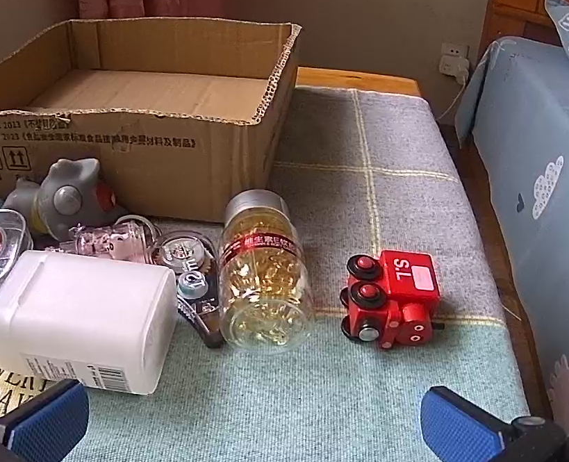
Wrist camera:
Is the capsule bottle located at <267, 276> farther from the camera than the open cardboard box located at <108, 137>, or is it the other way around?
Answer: The open cardboard box
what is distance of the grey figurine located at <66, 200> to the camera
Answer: Approx. 0.284 metres
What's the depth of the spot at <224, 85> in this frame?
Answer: Approx. 0.499 metres
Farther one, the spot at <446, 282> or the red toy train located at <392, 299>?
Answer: The spot at <446, 282>
